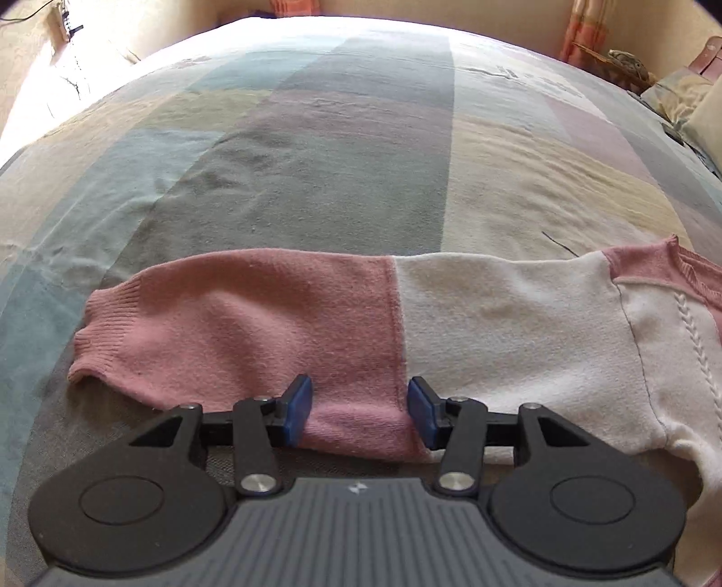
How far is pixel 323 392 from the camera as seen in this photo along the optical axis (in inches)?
5.87

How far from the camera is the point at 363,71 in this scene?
1.339 ft

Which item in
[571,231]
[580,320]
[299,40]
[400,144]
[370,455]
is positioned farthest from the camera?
[299,40]

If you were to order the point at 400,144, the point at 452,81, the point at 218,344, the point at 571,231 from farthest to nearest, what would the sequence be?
the point at 452,81 > the point at 400,144 > the point at 571,231 > the point at 218,344

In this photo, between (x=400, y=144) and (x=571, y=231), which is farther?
(x=400, y=144)

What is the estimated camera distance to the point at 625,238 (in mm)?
245

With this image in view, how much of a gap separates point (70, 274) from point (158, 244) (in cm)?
8.7

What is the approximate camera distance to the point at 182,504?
0.05 m

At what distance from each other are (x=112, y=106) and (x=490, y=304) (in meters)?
0.63

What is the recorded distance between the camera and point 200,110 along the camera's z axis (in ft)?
1.09

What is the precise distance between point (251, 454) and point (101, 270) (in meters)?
0.22

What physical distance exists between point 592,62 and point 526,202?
191.6 centimetres

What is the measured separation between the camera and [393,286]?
6.95 inches

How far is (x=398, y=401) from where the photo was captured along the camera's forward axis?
0.14m

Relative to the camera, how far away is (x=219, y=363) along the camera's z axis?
153 mm

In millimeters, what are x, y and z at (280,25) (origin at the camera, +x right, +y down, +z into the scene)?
(-220, -795, 697)

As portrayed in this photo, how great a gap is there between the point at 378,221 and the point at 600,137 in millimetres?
440

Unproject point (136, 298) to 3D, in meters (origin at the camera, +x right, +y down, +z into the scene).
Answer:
(-0.133, -0.004, 0.172)

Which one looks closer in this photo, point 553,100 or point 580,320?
point 580,320

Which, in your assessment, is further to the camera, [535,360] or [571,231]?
[571,231]

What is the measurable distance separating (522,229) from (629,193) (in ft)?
0.73

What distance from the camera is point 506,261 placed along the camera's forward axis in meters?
0.20

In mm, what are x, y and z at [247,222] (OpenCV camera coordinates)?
(-77, -57, 221)
